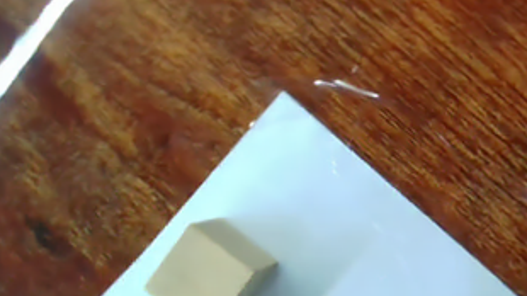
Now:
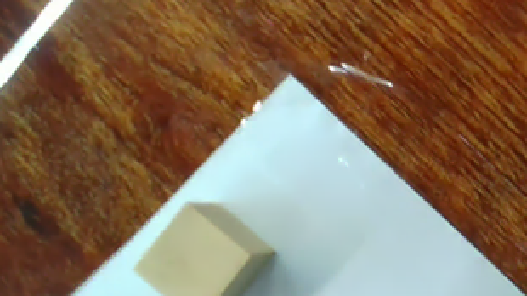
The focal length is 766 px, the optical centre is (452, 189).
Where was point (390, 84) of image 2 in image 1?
[378, 96]
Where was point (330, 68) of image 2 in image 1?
[319, 83]
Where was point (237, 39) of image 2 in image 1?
[229, 58]
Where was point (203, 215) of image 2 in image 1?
[206, 235]
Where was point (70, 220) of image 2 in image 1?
[81, 238]
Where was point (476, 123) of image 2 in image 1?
[464, 131]
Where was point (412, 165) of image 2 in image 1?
[403, 174]
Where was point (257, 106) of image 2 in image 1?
[253, 122]
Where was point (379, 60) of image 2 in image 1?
[368, 73]
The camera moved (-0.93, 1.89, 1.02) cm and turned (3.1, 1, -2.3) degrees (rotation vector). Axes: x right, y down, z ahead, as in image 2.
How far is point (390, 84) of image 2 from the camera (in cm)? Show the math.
Match in image 1: (378, 96)
Lens distortion: small
Without the rotation = (378, 96) rotated by (-3.1, -1, 2.3) degrees = (368, 135)
Parallax in y = 135 - 84 = 51 px
Pixels from centre = 135 - 189 = -54 px
Depth = (focal length * move down - pixels from centre * move ahead) / parallax = (766 * 1.89 - (-54) * 1.02) / 51 = (1447.74 - (-55.08)) / 51 = 1502.82 / 51 = 29.5 cm
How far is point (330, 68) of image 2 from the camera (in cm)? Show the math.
Match in image 1: (319, 83)
Lens distortion: small
Without the rotation = (319, 83) rotated by (-3.1, -1, 2.3) degrees = (310, 119)
Parallax in y = 119 - 68 = 51 px
Pixels from centre = 119 - 189 = -70 px
Depth = (focal length * move down - pixels from centre * move ahead) / parallax = (766 * 1.89 - (-70) * 1.02) / 51 = (1447.74 - (-71.4)) / 51 = 1519.14 / 51 = 29.8 cm
